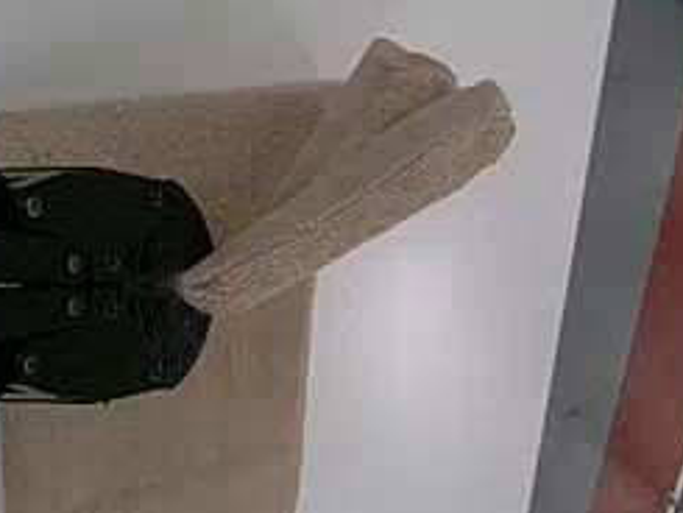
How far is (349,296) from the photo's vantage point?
0.397 metres

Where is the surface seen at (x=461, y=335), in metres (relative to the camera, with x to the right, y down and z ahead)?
(0.095, 0.063, 0.469)

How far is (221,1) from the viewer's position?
0.969ft

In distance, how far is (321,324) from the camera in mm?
394

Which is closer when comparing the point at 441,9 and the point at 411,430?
the point at 441,9

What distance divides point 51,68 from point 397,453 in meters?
0.356

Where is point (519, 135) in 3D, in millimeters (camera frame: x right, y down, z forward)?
(127, -86, 420)

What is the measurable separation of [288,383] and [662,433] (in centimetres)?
299.7

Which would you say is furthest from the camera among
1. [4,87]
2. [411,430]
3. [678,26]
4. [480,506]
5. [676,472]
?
[676,472]

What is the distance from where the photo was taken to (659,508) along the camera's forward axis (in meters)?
3.097

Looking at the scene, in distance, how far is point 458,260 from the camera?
43.6cm

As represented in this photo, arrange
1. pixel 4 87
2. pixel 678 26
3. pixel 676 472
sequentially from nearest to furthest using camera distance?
pixel 4 87, pixel 678 26, pixel 676 472

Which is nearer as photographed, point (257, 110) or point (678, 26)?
point (257, 110)

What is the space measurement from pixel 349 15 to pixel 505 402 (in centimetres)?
36.4

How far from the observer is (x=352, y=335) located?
1.350 ft

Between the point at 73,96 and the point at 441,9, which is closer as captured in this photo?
the point at 73,96

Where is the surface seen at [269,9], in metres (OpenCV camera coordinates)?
(-0.034, -0.120, 0.307)

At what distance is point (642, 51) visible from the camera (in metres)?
1.709

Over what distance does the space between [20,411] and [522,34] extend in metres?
0.363

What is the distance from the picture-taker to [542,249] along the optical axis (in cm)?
48.1

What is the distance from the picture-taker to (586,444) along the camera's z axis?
2.403m

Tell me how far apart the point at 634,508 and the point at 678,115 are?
208.4cm

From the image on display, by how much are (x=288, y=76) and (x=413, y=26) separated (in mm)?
82
